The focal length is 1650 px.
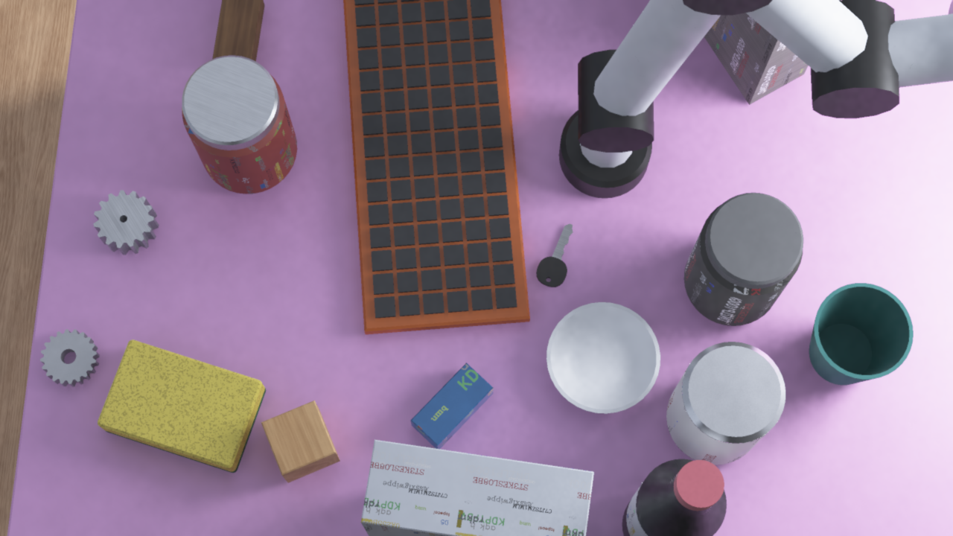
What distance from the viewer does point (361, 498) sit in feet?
4.143

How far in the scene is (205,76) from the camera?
1231mm

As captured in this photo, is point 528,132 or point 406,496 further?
point 528,132

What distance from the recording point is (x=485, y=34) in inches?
53.00

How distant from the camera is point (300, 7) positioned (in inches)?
53.99

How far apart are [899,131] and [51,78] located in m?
1.353

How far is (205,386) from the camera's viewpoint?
125.8 centimetres

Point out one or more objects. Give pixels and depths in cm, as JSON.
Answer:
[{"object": "box", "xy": [452, 406], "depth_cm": 125.6}, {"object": "gear", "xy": [59, 352], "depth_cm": 128.2}]

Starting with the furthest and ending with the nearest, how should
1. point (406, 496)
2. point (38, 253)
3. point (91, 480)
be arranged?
point (38, 253) → point (91, 480) → point (406, 496)

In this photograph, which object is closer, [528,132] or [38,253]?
[528,132]

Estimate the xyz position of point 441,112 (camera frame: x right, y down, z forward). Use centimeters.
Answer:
(-2.9, -12.6, 132.8)

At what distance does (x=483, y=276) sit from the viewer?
129.2 cm

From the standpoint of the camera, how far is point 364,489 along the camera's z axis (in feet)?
4.149

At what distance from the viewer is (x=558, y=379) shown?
4.167 feet

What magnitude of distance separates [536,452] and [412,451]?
8.85 inches

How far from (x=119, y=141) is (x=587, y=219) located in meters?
0.386

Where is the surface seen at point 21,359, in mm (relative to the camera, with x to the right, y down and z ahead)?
(-607, 123, 2196)

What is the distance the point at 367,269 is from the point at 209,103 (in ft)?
0.596
